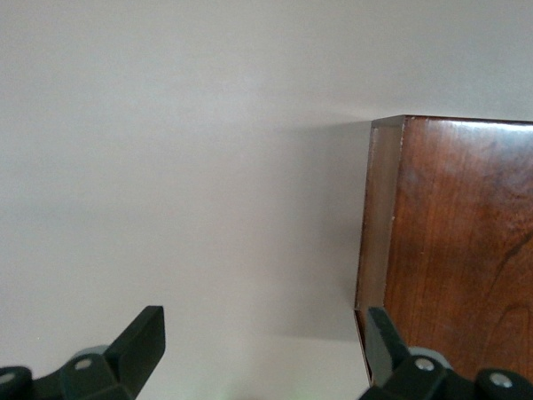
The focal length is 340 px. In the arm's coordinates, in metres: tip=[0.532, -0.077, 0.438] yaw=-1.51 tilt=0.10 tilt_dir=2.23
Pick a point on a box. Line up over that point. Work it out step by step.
Box: pixel (479, 262)
Spot straight below the gripper: (301, 193)
Error right in the image ≈ 0.210 m
Error up in the image ≈ -0.051 m
Image right, in the arm's axes = (cos(yaw), sin(yaw)) = (cos(-1.51), sin(-1.51)) = (0.061, -0.998)
Image up, in the arm's axes = (-sin(yaw), cos(yaw)) = (0.998, 0.061)
Move = error right × image right + error up × image up = 0.210 × (0.061, -0.998) + (-0.051) × (0.998, 0.061) = (-0.038, -0.213) m
New position = tip + move = (0.532, -0.077) + (-0.038, -0.213) = (0.494, -0.290) m
Distance to move = √((-0.038)² + (-0.213)²) = 0.216 m
Lined up already (within 0.02 m)? 0.216 ≥ 0.02, so no
